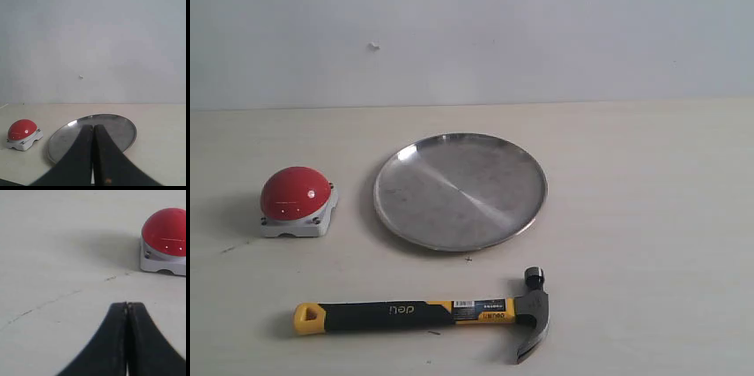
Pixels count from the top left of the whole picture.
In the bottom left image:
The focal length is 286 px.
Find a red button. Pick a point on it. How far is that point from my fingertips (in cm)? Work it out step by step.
Where the fingertips would meet: at (129, 323), depth: about 12.0 cm
Red button: at (173, 232), depth: about 38.0 cm
Ahead = object depth - fingertip depth = 38.0 - 12.0 = 26.0 cm
Right of the fingertips: about 6.2 cm
Down from the fingertips: about -5.1 cm
Total distance = sqrt(ahead^2 + right^2 + down^2) = sqrt(26.0^2 + 6.2^2 + (-5.1)^2) = 27.2 cm
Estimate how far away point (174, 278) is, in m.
0.40
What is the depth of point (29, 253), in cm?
41.3
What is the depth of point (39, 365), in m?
0.28
